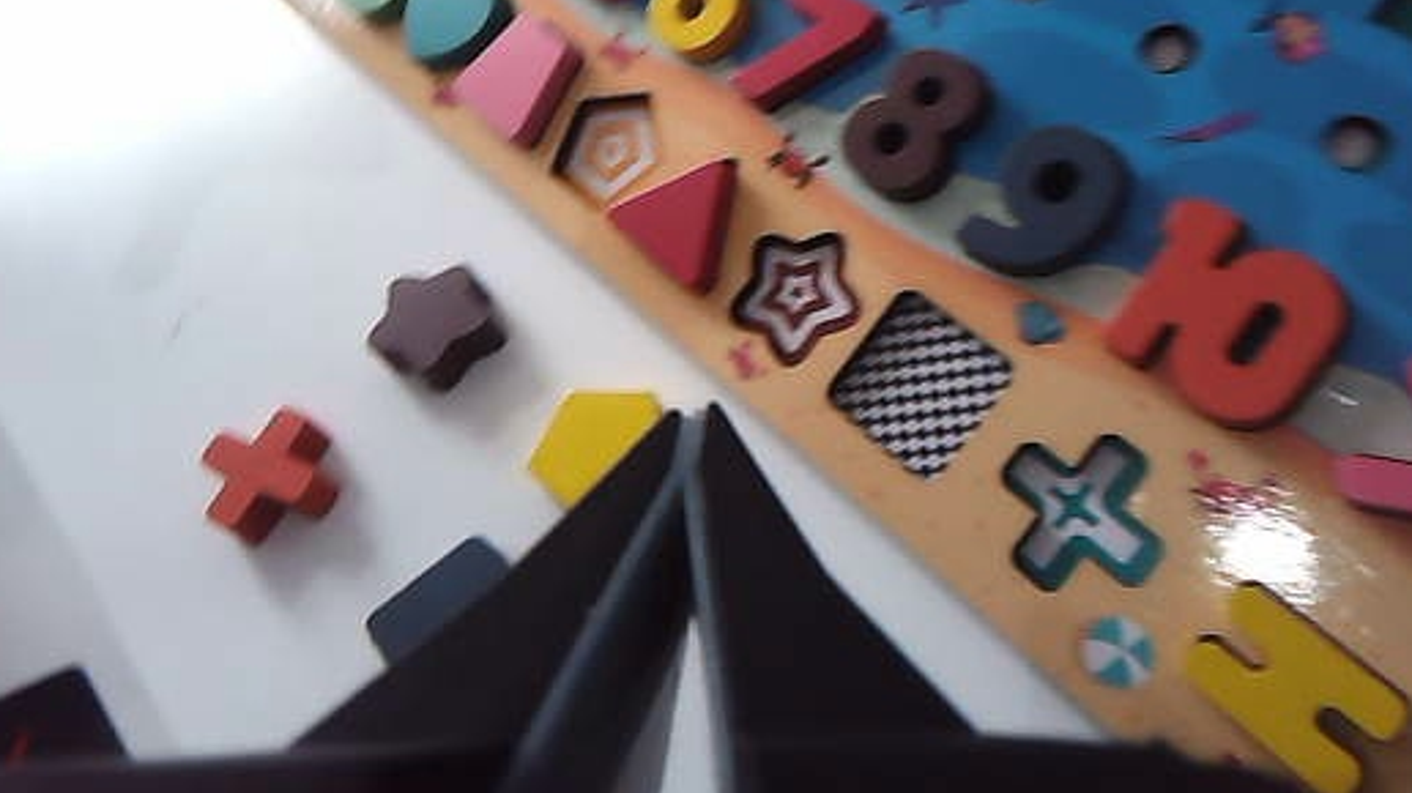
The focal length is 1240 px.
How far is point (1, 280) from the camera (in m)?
0.405
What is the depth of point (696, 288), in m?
0.308
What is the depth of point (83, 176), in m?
0.420
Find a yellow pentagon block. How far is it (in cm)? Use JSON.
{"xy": [600, 422], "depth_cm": 29.8}
